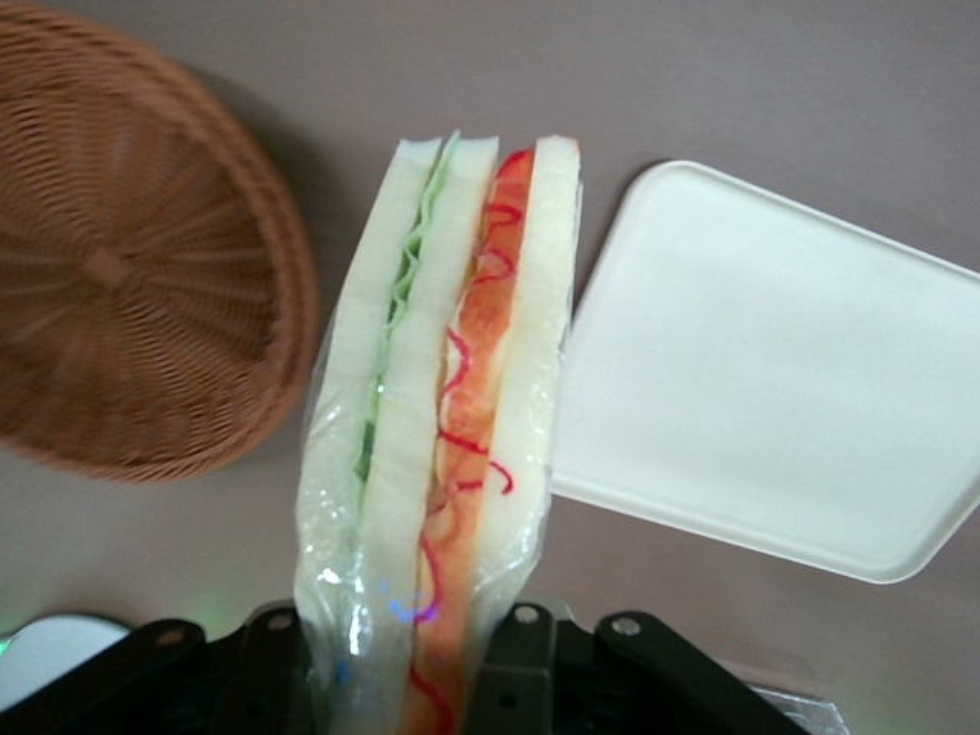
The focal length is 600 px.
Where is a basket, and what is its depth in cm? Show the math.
Location: (123, 291)
Endpoints: (159, 55), (159, 480)
Apparent span = 480 - 55 = 425 px
Actual span ≈ 27.3 cm
Distance from the camera = focal length × actual span / apparent span = 600 × 27.3 / 425 = 38.5 cm
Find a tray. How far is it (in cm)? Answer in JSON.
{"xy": [766, 383], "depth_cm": 44.9}
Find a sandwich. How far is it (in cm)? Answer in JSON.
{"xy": [452, 383], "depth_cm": 12.8}
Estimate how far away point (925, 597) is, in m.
0.54
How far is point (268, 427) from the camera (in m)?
0.40
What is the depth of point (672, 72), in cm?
36.3
